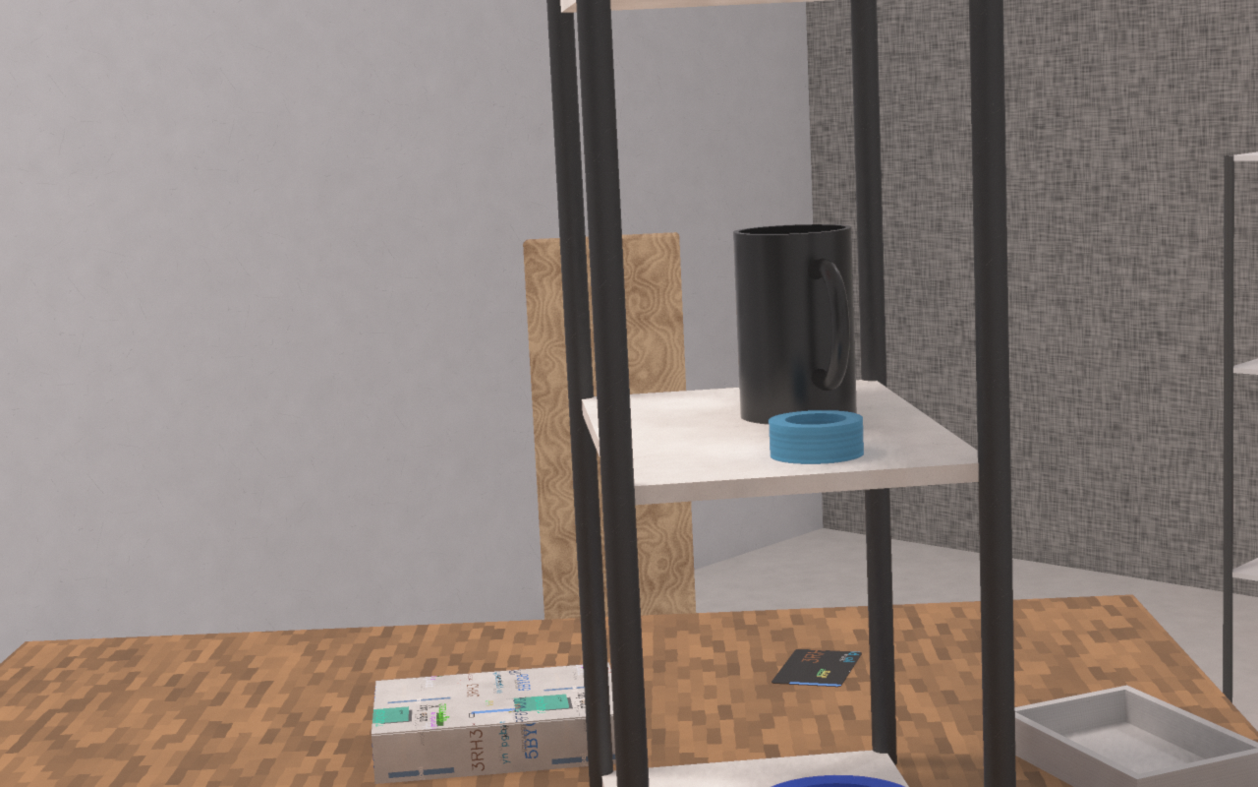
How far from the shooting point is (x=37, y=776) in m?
1.316

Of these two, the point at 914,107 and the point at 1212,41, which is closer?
the point at 1212,41

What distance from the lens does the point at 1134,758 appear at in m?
1.239

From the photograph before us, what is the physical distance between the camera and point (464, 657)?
1543 millimetres

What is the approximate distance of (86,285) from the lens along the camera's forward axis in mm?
3812

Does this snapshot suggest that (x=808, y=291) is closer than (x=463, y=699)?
Yes

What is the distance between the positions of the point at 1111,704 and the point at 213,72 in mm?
3074

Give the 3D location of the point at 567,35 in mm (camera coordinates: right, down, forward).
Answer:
(-38, -219, 1161)

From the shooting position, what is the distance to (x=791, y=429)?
966mm

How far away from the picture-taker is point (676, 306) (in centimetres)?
295.2

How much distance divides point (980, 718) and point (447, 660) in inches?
17.39

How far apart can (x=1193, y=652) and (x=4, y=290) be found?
2681 millimetres

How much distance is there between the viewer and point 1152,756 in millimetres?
1241

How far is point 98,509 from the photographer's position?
3.871m

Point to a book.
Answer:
[481, 724]

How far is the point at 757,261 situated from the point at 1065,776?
407 mm

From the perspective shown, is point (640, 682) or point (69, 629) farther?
point (69, 629)

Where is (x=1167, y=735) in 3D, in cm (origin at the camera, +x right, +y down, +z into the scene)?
(36.0, 22.8, 126.8)
